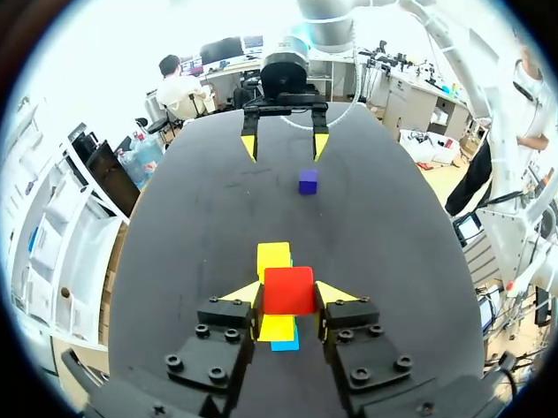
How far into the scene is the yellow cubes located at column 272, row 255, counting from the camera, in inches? 6.6 inches
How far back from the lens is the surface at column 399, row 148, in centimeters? 40.2 centimeters
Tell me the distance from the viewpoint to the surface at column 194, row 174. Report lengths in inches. 15.6 inches
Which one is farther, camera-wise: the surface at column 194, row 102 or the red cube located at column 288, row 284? the surface at column 194, row 102
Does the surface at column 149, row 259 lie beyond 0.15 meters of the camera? yes
